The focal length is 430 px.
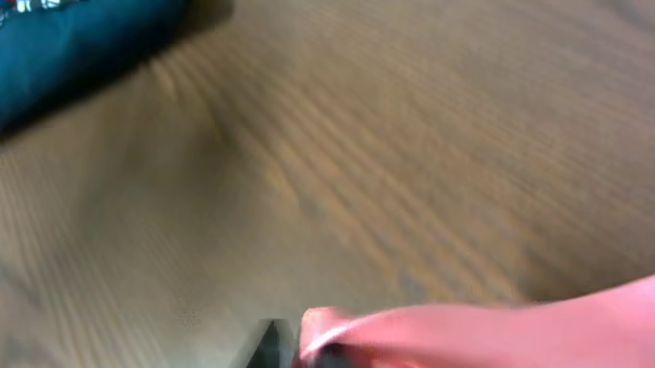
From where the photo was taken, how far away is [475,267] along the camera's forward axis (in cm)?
23.1

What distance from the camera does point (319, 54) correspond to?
0.334 m

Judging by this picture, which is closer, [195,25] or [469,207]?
[469,207]

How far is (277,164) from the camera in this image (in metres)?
0.296

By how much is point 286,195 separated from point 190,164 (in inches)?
3.44

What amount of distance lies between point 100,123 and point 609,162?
37.9 cm

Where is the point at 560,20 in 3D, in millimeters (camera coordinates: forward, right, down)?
(288, 150, -105)

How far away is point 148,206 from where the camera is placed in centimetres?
31.1

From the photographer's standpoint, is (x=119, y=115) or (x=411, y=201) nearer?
(x=411, y=201)

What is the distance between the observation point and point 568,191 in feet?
0.777

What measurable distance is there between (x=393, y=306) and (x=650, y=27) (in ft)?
0.741

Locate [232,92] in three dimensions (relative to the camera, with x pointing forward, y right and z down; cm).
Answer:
(34.0, -7.6, -7.3)

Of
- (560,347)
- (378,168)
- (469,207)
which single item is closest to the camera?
(560,347)

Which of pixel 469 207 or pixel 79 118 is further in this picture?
pixel 79 118

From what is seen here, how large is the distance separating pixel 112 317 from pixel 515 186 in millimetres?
266

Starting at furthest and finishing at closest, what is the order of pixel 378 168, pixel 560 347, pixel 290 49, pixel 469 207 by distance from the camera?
pixel 290 49 > pixel 378 168 > pixel 469 207 > pixel 560 347

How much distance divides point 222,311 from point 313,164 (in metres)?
0.111

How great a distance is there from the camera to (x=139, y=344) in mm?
261

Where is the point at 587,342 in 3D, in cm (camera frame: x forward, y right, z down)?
(20.3, 11.9, 7.3)

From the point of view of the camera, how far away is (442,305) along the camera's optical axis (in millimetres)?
226

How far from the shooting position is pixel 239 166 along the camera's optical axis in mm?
305

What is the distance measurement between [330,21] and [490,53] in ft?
0.418

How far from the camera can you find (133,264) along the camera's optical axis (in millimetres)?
290
